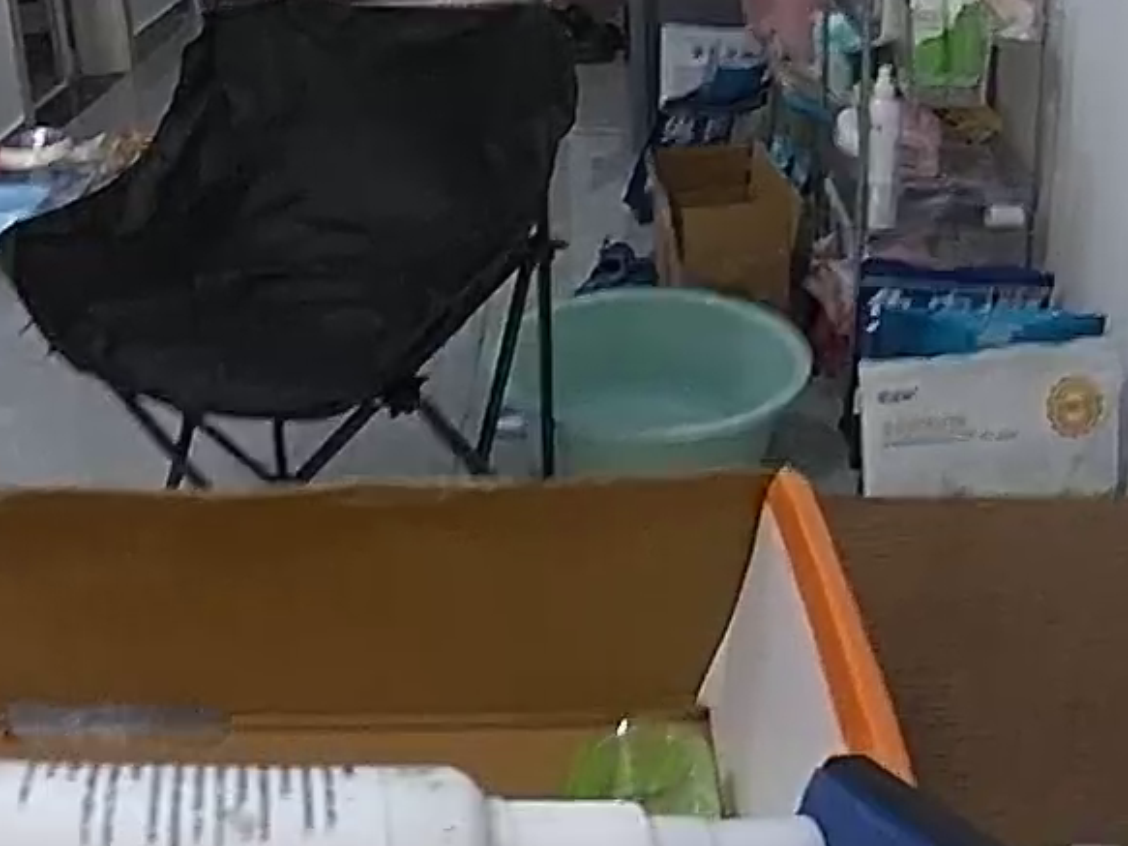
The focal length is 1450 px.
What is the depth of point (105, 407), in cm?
218.9
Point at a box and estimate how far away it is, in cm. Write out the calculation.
Position in the image: (728, 215)
Edges: (659, 234), (800, 225)
Apparent size = √((800 − 659)² + (234 − 225)²) = 141 px
True size ≈ 20.7 cm
Distance from the camera = focal length × true size / apparent size = 1450 × 20.7 / 141 = 212.9 cm
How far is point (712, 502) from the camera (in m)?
0.313
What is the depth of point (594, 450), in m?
1.709
